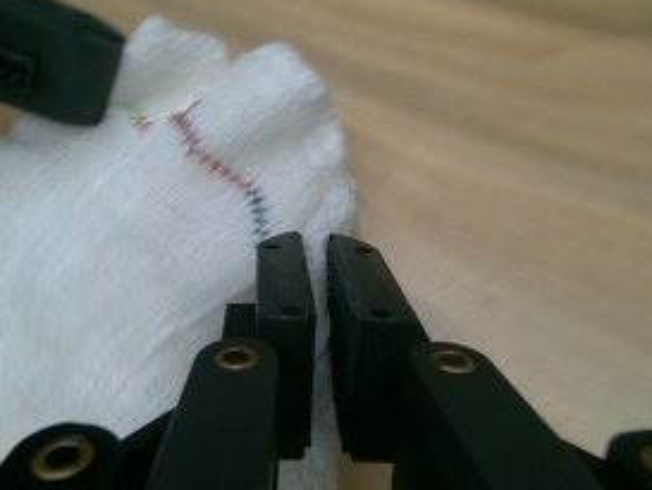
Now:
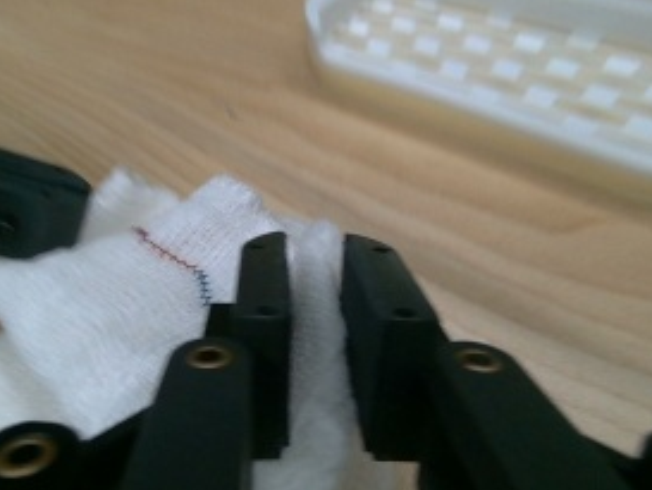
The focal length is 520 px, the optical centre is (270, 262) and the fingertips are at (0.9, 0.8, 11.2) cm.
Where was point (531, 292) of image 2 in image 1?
[501, 114]
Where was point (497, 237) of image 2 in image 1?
[470, 69]
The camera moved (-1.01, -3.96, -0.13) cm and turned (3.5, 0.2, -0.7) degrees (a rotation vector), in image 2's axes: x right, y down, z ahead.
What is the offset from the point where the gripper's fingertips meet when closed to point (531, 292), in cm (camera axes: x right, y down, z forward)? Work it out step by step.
Same point in image 1: (501, 114)
Lens distortion: small
Corrected for the turn = (501, 114) rotated by (-3.5, -0.2, 0.7) degrees = (497, 151)
Disparity in y = 151 - 292 = -141 px
Pixels from centre = 151 - 262 = -111 px
Depth = (focal length × move down - pixels from centre × move ahead) / disparity = (520 × (-3.96) - (-111) × (-0.13)) / (-141) = (-2059.2 - 14.43) / (-141) = -2073.63 / (-141) = 14.7 cm
Right of the camera = (x - centre x) × depth / focal length = (531 - 270) × 14.7 / 520 = 7.4 cm
Down from the camera = (y - centre y) × depth / focal length = (292 - 262) × 14.7 / 520 = 0.8 cm
Offset = (right, down, depth) - fingertips = (7.4, 0.8, 14.7) - (0.9, 0.8, 11.2) = (6.5, 0.0, 3.5) cm
Is that point where the fingertips would close? no
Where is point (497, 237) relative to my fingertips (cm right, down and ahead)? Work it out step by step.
Same point in image 1: (470, 69)
Lens distortion: small
Corrected for the turn = (470, 69) rotated by (-3.5, -0.2, 0.7) degrees = (466, 107)
Disparity in y = 107 - 237 = -130 px
Pixels from centre = 107 - 262 = -155 px
Depth = (focal length × move down - pixels from centre × move ahead) / disparity = (520 × (-3.96) - (-155) × (-0.13)) / (-130) = (-2059.2 - 20.15) / (-130) = -2079.35 / (-130) = 16.0 cm
Right of the camera = (x - centre x) × depth / focal length = (497 - 270) × 16.0 / 520 = 7.0 cm
Down from the camera = (y - centre y) × depth / focal length = (237 - 262) × 16.0 / 520 = -0.8 cm
Offset = (right, down, depth) - fingertips = (7.0, -0.8, 16.0) - (0.9, 0.8, 11.2) = (6.1, -1.6, 4.8) cm
Is that point where the fingertips would close? no
